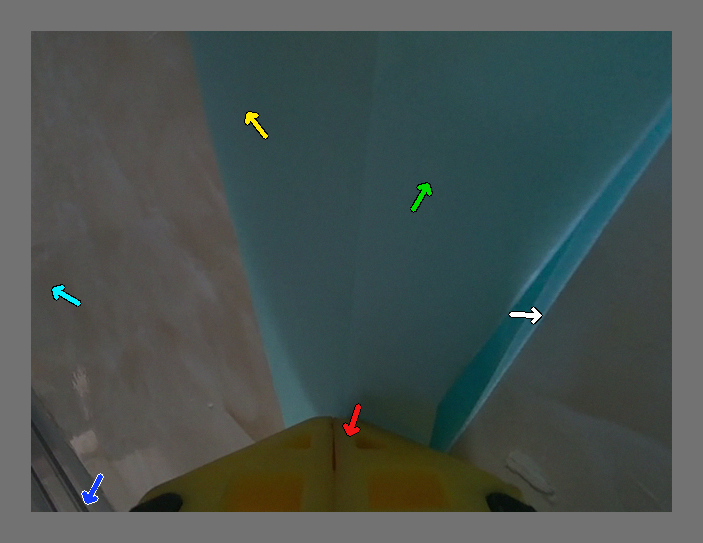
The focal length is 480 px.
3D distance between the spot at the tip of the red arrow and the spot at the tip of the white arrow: 37 millimetres.
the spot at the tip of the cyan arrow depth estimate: 178 millimetres.
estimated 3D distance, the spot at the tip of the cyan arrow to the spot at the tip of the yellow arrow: 130 millimetres.
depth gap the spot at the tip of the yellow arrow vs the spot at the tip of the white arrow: 29 millimetres.
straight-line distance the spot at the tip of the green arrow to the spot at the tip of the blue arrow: 200 millimetres.
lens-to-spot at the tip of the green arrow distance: 74 millimetres.
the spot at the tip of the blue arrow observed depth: 191 millimetres.
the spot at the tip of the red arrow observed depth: 83 millimetres.
